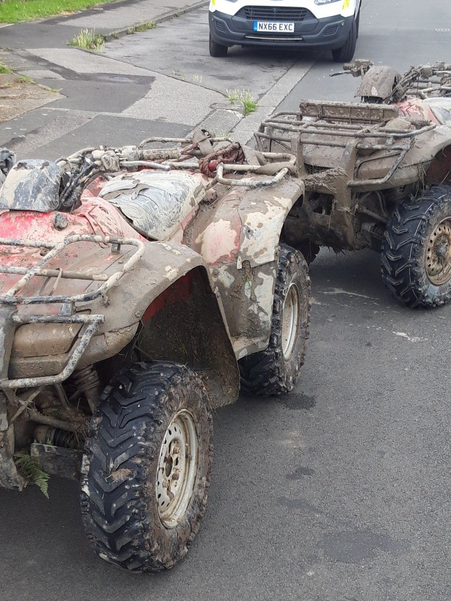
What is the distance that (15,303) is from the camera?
307 cm

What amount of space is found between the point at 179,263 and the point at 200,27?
1750 centimetres

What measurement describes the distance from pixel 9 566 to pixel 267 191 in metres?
2.10

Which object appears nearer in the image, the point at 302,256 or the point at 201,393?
the point at 201,393

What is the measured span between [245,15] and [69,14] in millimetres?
5999

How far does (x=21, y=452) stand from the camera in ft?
11.4

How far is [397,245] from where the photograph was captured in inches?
237

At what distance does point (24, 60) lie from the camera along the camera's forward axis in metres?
14.6

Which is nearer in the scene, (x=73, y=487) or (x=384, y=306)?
(x=73, y=487)

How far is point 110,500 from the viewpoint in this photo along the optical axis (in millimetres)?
3306

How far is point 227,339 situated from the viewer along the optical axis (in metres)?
4.05

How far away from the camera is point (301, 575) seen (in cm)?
367

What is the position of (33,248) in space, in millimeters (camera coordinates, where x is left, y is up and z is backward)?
(667, 182, -3423)

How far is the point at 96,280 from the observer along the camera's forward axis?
327 cm

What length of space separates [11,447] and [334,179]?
3104 millimetres

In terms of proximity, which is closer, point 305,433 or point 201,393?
point 201,393

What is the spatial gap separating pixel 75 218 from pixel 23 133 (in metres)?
6.97

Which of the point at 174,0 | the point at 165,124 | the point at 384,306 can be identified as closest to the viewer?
the point at 384,306

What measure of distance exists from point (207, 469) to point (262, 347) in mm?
813

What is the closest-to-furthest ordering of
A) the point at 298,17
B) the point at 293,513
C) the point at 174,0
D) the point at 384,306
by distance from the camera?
the point at 293,513
the point at 384,306
the point at 298,17
the point at 174,0

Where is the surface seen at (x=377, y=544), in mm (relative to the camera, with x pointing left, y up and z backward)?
(-591, -949, -3876)

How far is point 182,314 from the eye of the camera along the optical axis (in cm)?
410

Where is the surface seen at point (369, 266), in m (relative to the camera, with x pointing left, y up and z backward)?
(-1.06, 0.25, -7.32)
